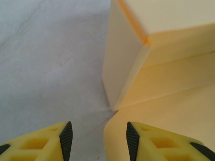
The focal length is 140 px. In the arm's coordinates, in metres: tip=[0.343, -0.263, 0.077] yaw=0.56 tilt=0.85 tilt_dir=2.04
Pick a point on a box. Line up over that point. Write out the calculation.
Box: at (123, 65)
Spot straight below the gripper: (93, 130)
Offset right in the picture ≈ 0.013 m
Offset up in the picture ≈ 0.036 m
Picture right, in the arm's axes = (cos(yaw), sin(yaw)) = (cos(0.56), sin(0.56)) = (0.847, 0.531)
Picture up, in the arm's axes = (-sin(yaw), cos(yaw)) = (-0.531, 0.847)
Move = offset right × picture right + offset up × picture up = 0.013 × (0.847, 0.531) + 0.036 × (-0.531, 0.847) = (-0.008, 0.037) m
Target = tip + move = (0.343, -0.263) + (-0.008, 0.037) = (0.335, -0.226) m
Distance to move = √((-0.008)² + 0.037²) = 0.038 m
Lined up already (within 0.02 m)? 0.038 ≥ 0.02, so no
